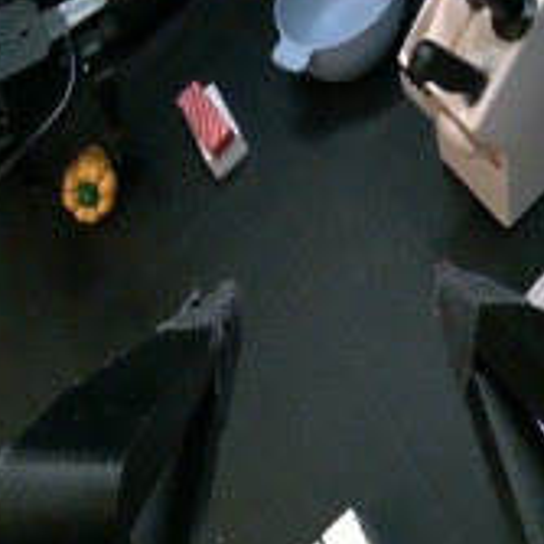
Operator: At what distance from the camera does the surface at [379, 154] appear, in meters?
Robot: 0.423 m
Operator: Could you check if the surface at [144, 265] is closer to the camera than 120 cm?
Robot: yes
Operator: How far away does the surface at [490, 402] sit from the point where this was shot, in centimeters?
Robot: 11.7 cm
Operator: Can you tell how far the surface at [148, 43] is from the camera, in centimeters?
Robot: 64.2 cm
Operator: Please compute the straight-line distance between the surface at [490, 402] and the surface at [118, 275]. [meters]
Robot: 0.423 m
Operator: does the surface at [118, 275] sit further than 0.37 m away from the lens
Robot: yes
